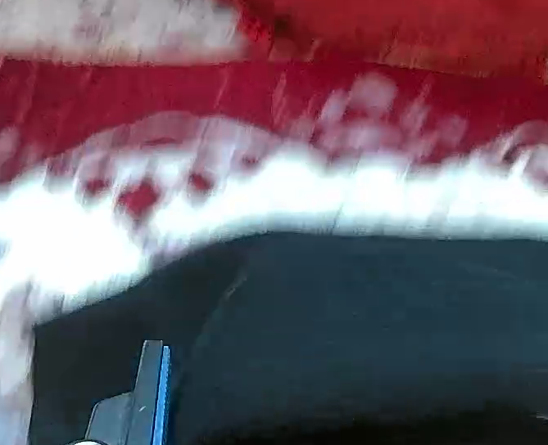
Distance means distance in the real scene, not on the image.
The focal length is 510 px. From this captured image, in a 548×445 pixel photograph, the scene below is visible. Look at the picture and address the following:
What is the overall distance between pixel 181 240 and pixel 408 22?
24.8 cm

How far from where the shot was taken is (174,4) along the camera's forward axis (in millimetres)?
419

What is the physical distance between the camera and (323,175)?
26.6 cm

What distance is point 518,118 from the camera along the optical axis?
314 millimetres

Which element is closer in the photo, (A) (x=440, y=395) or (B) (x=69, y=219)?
(A) (x=440, y=395)

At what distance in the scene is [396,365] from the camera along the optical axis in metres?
0.087

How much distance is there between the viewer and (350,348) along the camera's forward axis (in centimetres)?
9.2

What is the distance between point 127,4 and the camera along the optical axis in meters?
0.412

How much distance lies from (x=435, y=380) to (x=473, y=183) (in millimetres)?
208

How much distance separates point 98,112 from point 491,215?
245 mm

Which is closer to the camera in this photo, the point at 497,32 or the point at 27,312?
the point at 27,312

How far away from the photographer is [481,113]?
0.314 m

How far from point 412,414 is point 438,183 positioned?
202mm

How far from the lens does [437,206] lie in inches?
10.02

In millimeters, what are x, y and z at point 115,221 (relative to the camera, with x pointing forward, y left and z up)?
(251, 81, 1)

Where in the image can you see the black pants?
[483, 335]

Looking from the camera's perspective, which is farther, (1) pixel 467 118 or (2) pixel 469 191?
(1) pixel 467 118

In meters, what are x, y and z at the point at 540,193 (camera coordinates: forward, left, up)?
(0.266, -0.157, 0.018)
